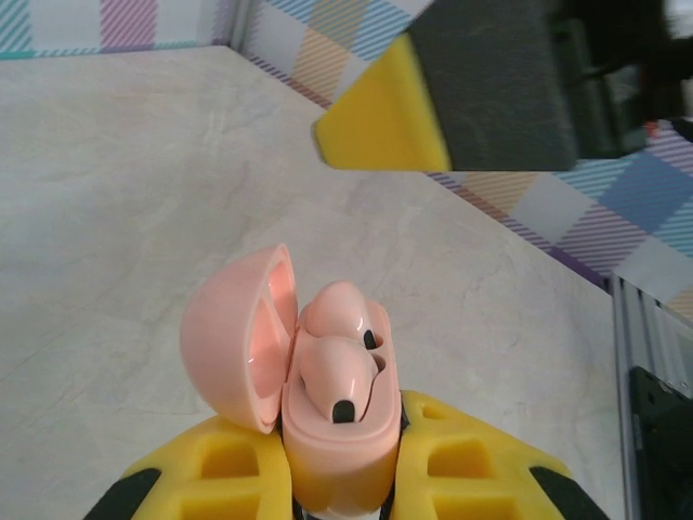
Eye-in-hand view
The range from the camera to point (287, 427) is 6.5 centimeters.
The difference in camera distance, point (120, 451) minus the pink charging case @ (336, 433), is 16.3 centimeters.
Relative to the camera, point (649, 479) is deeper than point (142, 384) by 9.3 centimeters.
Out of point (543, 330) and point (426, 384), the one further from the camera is point (543, 330).
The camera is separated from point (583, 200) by 61.9 centimeters.
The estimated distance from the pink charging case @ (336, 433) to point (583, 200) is 67.1 centimeters.
